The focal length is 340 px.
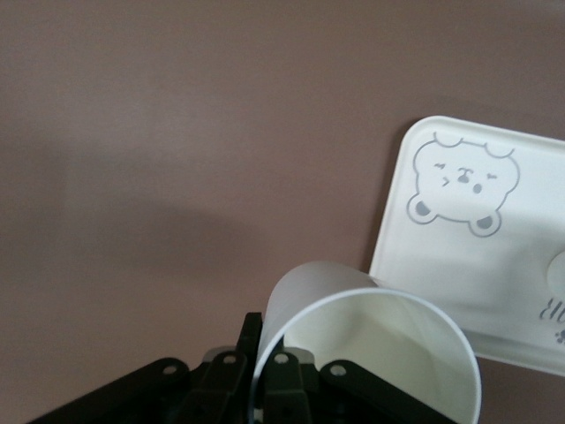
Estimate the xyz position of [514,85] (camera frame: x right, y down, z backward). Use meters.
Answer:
(0.218, -0.124, -0.322)

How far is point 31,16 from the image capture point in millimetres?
346

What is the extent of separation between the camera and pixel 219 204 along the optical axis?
1.162 feet

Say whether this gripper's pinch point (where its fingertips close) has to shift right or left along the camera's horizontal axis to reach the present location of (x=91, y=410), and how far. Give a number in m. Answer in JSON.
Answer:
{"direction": "left", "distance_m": 0.042}

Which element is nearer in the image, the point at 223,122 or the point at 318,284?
the point at 318,284

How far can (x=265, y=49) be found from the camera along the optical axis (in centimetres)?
33.4

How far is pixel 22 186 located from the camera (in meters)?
0.367

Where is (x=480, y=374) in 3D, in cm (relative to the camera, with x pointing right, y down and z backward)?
(20.5, 16.7, -35.6)

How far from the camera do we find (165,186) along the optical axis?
0.356 m

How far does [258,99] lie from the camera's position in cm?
34.0

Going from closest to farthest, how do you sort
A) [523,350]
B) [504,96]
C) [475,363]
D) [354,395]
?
1. [354,395]
2. [475,363]
3. [504,96]
4. [523,350]

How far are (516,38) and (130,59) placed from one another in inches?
14.78

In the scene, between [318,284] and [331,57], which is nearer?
[318,284]

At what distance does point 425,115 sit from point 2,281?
1.601 ft

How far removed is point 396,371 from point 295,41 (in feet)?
0.982

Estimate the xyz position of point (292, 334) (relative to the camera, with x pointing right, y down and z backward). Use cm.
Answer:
(0.4, 7.3, -21.0)

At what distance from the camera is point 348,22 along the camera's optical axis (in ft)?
1.072

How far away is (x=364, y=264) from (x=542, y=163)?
7.68 inches

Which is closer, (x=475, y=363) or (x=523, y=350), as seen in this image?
(x=475, y=363)

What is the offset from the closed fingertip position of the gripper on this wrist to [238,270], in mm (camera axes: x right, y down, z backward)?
(-39, -4, -196)

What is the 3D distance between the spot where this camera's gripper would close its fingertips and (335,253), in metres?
0.199

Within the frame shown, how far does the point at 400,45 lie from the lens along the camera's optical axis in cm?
32.6

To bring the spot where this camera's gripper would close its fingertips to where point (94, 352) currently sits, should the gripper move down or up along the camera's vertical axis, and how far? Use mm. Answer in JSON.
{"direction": "down", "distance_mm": 91}

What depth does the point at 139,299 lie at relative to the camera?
0.372 metres

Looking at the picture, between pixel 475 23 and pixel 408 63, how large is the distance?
70mm

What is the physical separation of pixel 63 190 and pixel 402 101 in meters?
0.363

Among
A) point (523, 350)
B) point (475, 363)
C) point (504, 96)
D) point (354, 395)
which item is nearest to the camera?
point (354, 395)
